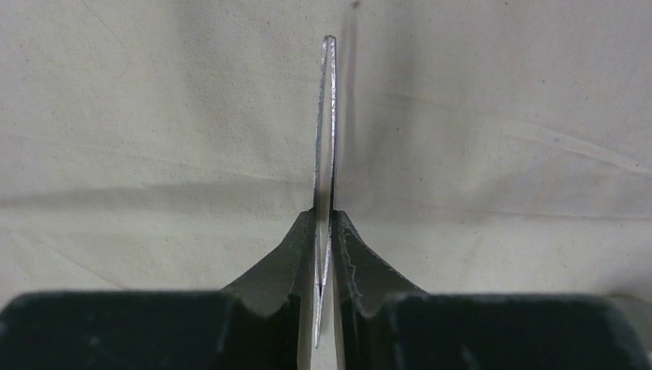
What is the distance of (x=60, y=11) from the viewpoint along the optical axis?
140 mm

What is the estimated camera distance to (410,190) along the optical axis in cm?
15.8

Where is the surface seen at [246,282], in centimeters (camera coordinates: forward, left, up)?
(8.2, 1.6, -2.0)

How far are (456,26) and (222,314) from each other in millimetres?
130

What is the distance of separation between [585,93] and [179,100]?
0.146 m

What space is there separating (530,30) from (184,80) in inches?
4.82

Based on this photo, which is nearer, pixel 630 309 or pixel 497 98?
pixel 497 98

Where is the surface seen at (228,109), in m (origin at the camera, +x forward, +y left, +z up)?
(0.150, 0.037, 0.028)

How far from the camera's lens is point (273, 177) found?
6.30 inches

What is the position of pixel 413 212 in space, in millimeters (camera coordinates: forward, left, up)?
(162, -35, -11)

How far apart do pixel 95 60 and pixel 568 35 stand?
0.548 ft

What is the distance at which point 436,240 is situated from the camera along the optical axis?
16.6cm

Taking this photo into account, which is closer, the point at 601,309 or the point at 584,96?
the point at 601,309

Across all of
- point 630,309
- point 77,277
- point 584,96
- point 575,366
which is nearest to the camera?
point 575,366

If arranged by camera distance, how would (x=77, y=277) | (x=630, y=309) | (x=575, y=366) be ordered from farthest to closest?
(x=77, y=277)
(x=630, y=309)
(x=575, y=366)

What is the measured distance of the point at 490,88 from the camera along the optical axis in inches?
5.55

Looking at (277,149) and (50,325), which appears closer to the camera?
(50,325)

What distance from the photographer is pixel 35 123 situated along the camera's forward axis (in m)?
0.158

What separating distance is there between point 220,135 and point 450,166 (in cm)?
8.9

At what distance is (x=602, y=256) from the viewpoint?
0.164m

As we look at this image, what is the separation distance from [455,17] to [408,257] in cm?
9.4

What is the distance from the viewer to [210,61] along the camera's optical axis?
144 millimetres

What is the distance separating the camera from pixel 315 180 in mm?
159
